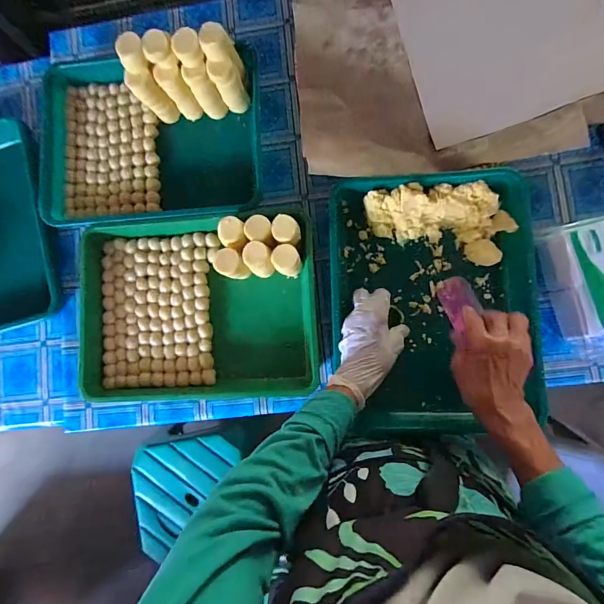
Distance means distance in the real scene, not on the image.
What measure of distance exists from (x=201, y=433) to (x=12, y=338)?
16.78 inches

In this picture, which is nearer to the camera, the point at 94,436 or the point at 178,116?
the point at 178,116

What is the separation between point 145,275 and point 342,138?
36.8 centimetres

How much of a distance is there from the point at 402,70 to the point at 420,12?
0.264m

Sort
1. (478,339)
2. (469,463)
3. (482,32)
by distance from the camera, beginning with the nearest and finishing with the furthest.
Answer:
(478,339) → (469,463) → (482,32)

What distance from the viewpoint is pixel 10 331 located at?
2.064 ft

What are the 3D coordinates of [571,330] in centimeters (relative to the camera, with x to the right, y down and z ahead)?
(37.6, 4.0, 50.9)

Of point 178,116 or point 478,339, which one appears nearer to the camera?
point 478,339

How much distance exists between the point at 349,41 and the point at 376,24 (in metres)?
0.050

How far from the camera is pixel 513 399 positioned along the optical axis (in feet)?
1.270

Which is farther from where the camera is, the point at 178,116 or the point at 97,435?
the point at 97,435

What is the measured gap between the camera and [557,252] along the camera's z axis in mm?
482

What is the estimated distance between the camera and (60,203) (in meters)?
0.593

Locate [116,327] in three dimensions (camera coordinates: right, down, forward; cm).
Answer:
(-29.0, 4.0, 57.0)

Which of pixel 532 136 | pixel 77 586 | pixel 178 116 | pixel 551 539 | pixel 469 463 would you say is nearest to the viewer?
pixel 551 539

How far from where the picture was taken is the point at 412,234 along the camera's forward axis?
54.5cm

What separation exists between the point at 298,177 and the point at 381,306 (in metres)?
0.248

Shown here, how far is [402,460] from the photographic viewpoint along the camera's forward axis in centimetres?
39.4

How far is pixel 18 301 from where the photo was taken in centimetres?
71.8

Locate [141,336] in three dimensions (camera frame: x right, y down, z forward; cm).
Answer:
(-24.7, 5.4, 56.3)

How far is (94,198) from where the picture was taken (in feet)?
1.924

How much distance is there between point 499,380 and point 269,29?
0.626 metres

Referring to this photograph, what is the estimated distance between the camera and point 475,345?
0.409 metres
